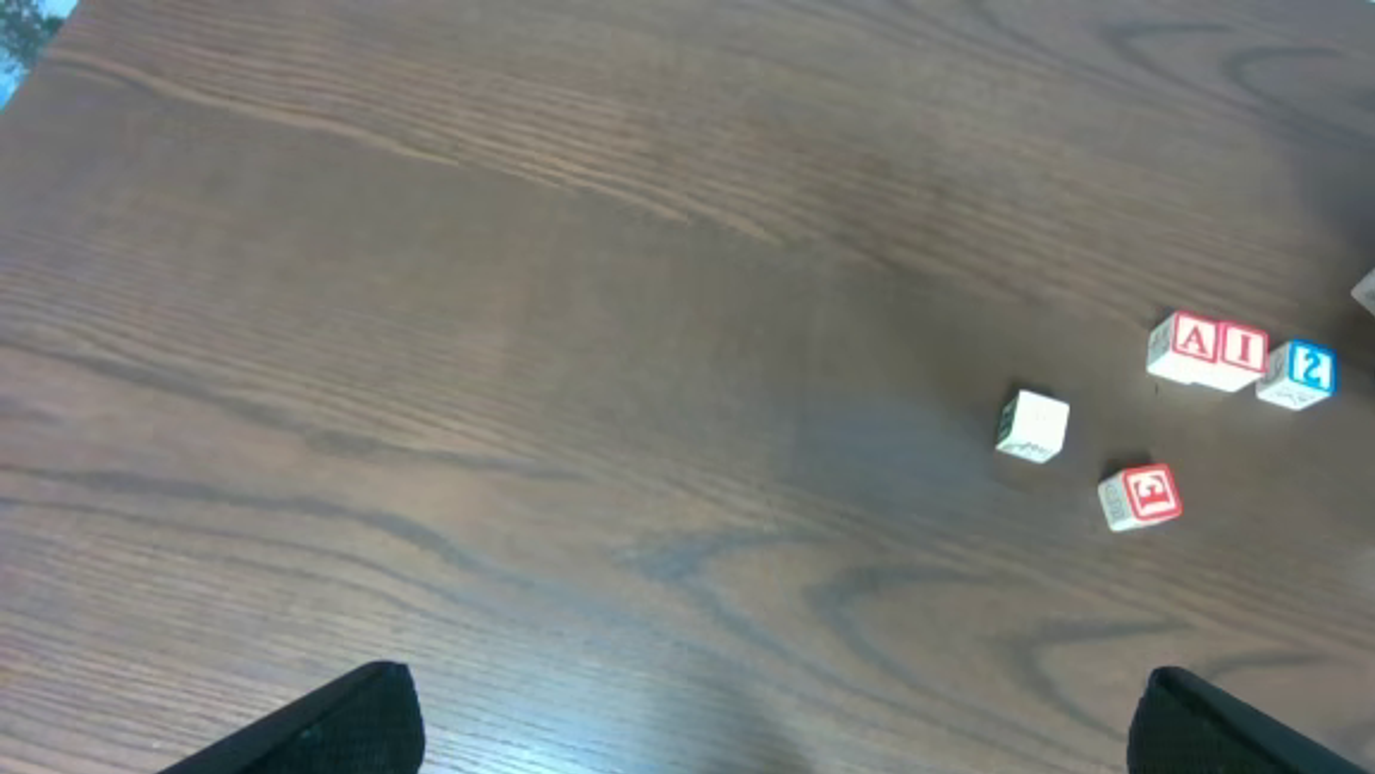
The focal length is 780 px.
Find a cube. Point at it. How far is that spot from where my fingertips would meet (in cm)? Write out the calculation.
Where the fingertips would meet: pixel (761, 705), depth ~ 9.5 cm
Cube: pixel (1137, 493), depth ~ 43.7 cm
Forward = object depth - fingertip depth = 43.7 - 9.5 = 34.2 cm
Right of the fingertips ~ 20.9 cm
Down from the fingertips ~ 0.1 cm
Distance = sqrt(forward**2 + right**2 + down**2) = sqrt(34.2**2 + 20.9**2 + 0.1**2) = 40.1 cm
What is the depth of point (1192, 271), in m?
0.522
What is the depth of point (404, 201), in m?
0.497
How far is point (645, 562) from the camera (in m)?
0.437
